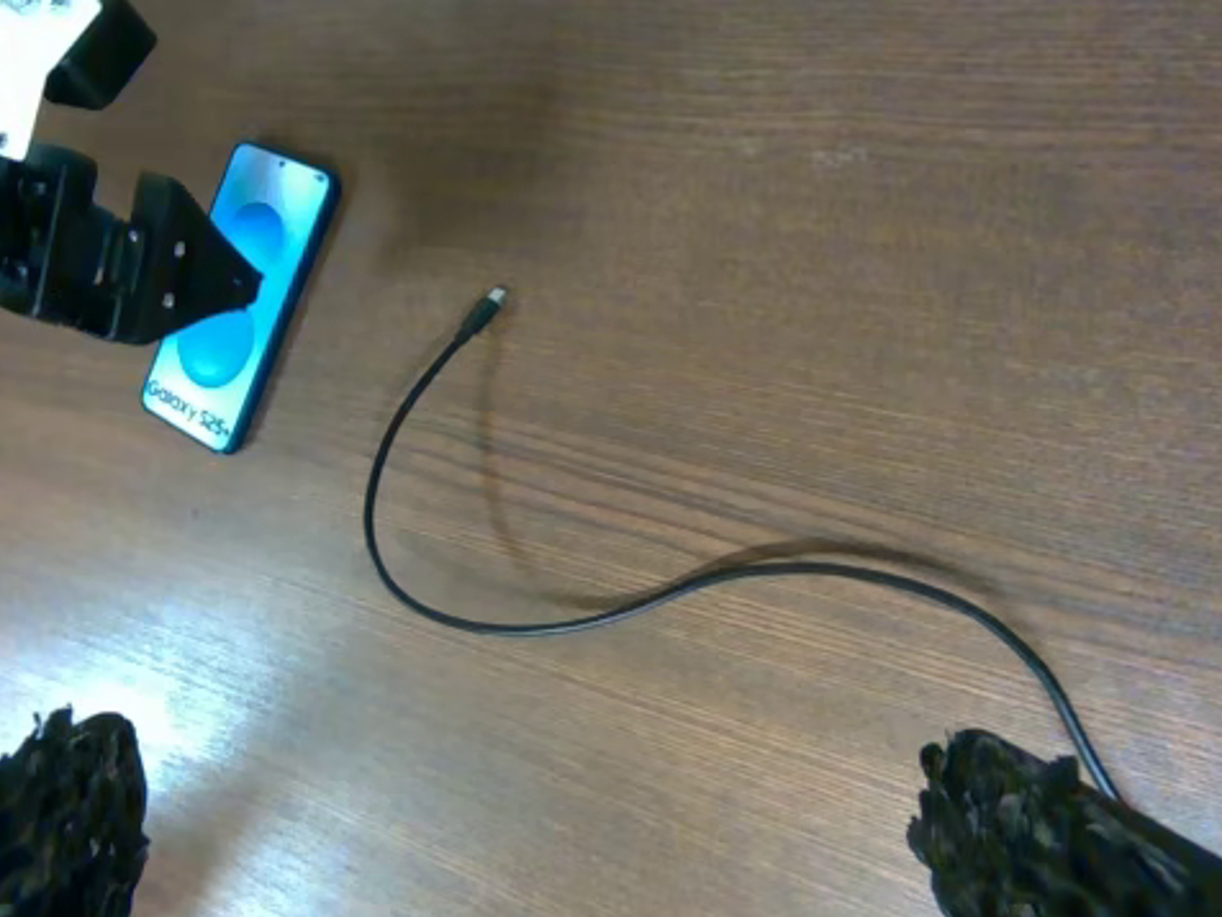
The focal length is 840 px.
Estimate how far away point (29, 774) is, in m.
0.08
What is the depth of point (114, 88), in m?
0.33
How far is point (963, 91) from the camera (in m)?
0.32
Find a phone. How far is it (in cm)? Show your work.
Location: (278, 193)
Edge pixels: (187, 432), (291, 161)
Span in pixels = sqrt((291 - 187)^2 + (432 - 161)^2) = 290 px
Physical span ≈ 15.5 cm
Depth = focal length * physical span / span in pixels = 840 * 15.5 / 290 = 44.9 cm
